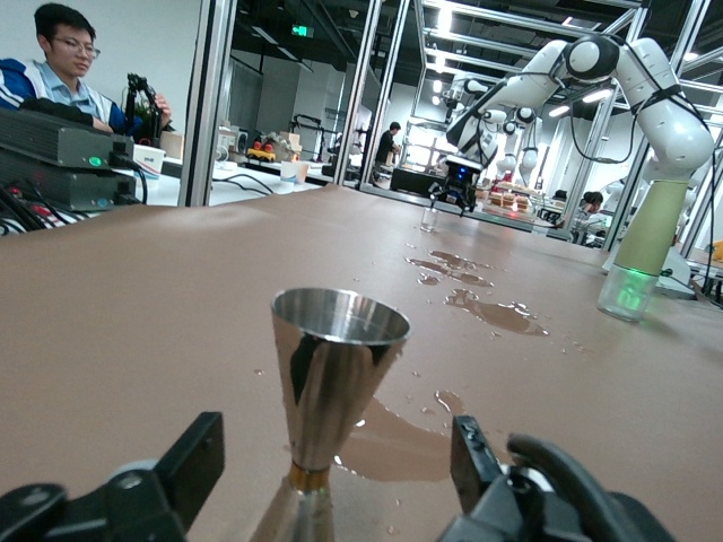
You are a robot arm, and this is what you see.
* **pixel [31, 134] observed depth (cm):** 64
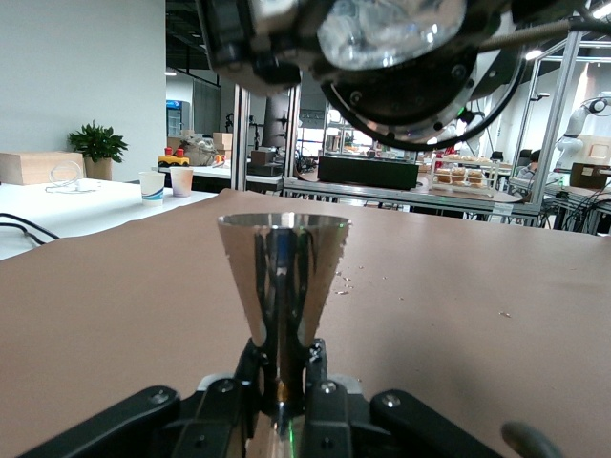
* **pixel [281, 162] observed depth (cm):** 207
